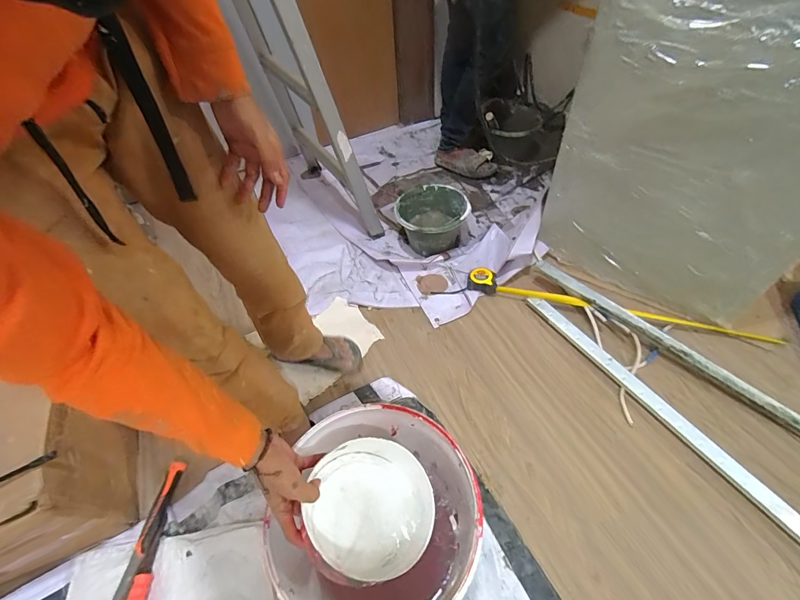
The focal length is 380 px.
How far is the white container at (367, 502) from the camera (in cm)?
54.5
